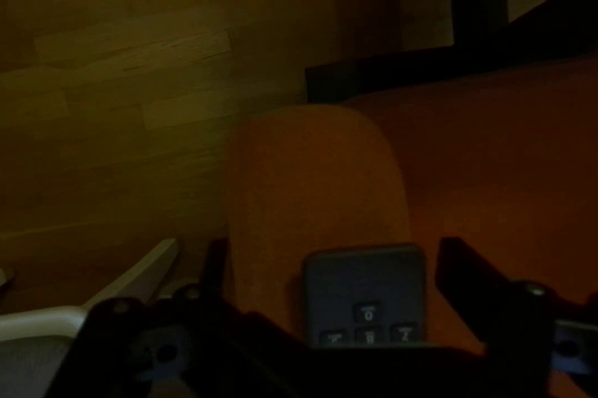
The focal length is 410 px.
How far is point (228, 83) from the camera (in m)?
0.832
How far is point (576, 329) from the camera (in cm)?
11.1
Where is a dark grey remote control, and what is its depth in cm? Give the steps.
Location: (364, 282)
Opposite edges: (305, 300), (424, 293)
Size in pixels = √((424 - 305)² + (300 - 293)²) = 119 px
Actual size ≈ 4.4 cm
Depth = focal length · actual size / size in pixels = 410 · 4.4 / 119 = 15.2 cm
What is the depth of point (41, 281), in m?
0.893
